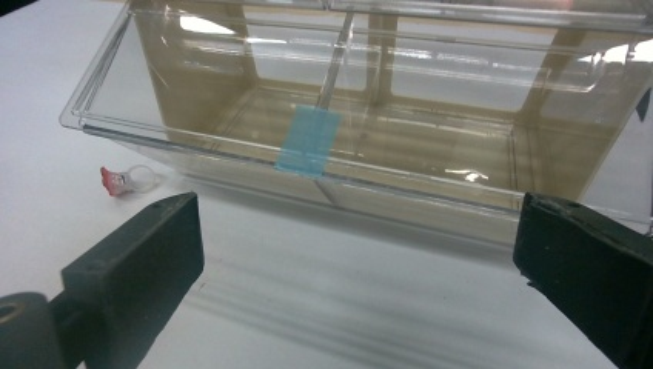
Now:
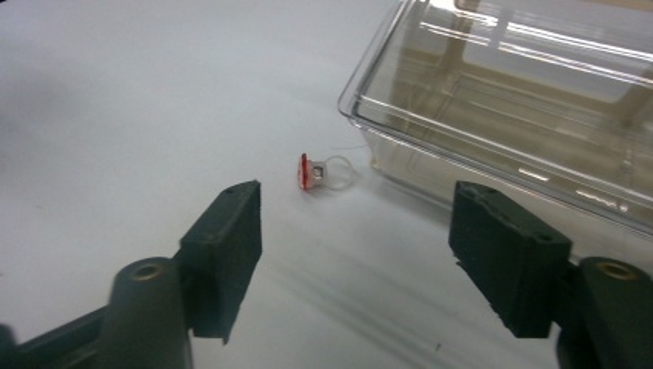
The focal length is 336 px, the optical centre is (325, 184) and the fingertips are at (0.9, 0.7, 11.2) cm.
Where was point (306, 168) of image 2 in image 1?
[107, 178]
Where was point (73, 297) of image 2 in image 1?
out of view
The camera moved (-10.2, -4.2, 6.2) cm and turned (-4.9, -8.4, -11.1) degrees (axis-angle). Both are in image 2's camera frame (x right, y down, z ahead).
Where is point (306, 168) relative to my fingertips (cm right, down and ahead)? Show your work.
In image 1: (107, 178)
Lens distortion: small
With the camera's turn undone = (107, 178) rotated by (4.9, 8.4, 11.1) degrees = (177, 116)
Disparity in x = 177 - 306 = -129 px
Pixels from centre = 177 - 325 = -148 px
Depth = (focal length * move right - pixels from centre * move ahead) / disparity = (336 * (-10.2) - (-148) * 6.2) / (-129) = (-3427.2 - (-917.6)) / (-129) = -2509.6 / (-129) = 19.5 cm
Right of the camera = (x - centre x) * depth / focal length = (306 - 325) * 19.5 / 336 = -1.1 cm
Down from the camera = (y - centre y) * depth / focal length = (168 - 184) * 19.5 / 336 = -0.9 cm
Offset = (right, down, depth) - fingertips = (-1.1, -0.9, 19.5) - (0.9, 0.7, 11.2) = (-2.0, -1.6, 8.3) cm
Between the fingers? no
